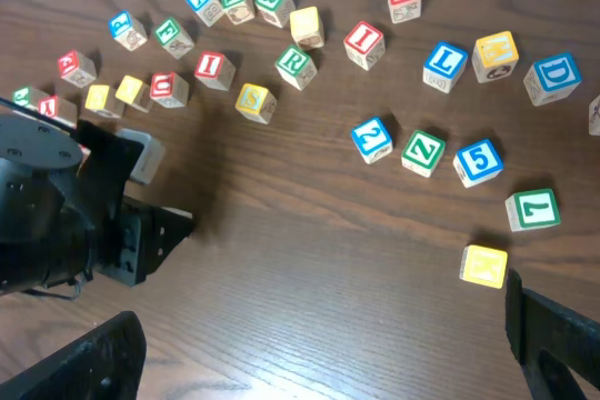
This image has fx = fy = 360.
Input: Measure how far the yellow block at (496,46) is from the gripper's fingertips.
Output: Close to 0.334 m.
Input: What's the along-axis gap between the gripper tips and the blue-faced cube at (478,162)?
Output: Roughly 0.226 m.
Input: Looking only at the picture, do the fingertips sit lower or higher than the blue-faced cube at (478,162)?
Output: In the picture, the fingertips appear lower than the blue-faced cube at (478,162).
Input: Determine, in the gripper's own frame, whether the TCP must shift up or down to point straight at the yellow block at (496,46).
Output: In gripper coordinates, pointing straight at the yellow block at (496,46) requires the gripper to move up.
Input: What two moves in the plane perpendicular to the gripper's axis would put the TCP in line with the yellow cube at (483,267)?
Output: The in-plane displacement from the gripper axis to the yellow cube at (483,267) amounts to 0.140 m to the right and 0.105 m down.
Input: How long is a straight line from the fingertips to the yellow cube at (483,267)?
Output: Distance is 0.249 m.
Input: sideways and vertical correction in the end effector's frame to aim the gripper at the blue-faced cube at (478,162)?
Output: The gripper should go 0.142 m to the right and 0.031 m down.
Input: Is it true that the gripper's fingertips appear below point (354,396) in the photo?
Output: No.
